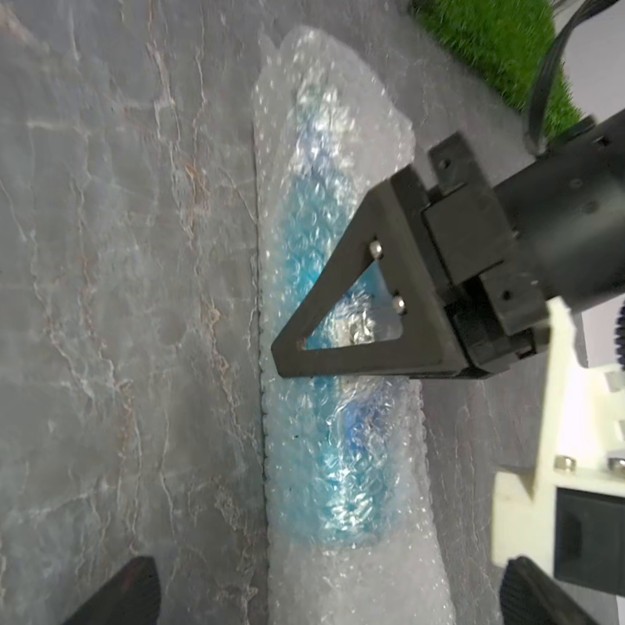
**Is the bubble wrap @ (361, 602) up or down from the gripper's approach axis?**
Down

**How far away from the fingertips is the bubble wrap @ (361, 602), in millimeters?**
About 93 mm

